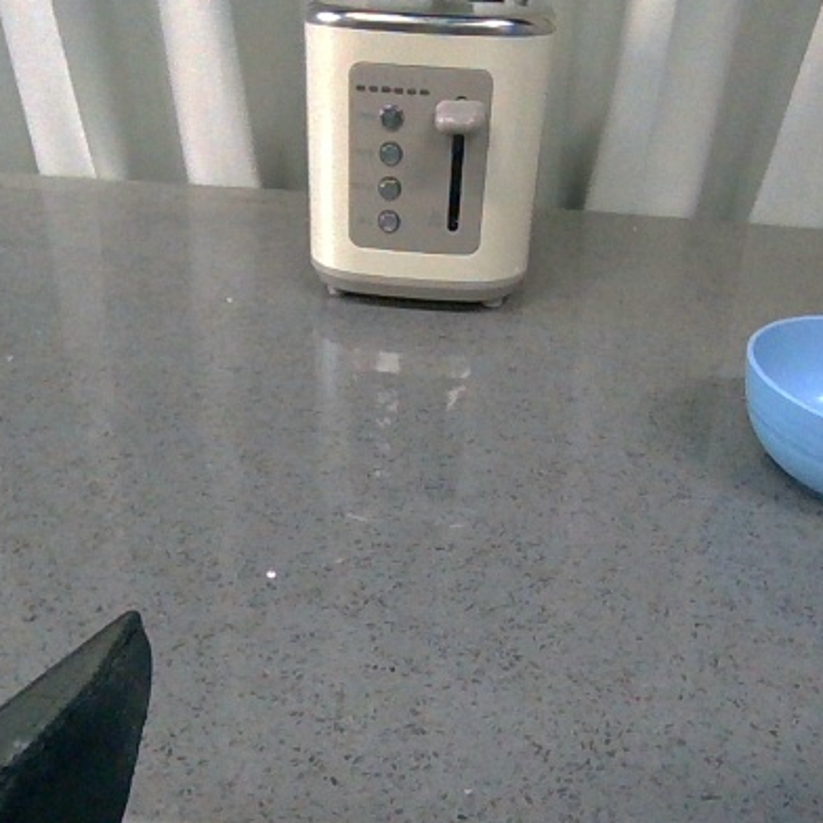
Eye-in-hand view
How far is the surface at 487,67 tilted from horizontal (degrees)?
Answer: ~85°
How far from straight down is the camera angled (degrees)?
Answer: ~61°
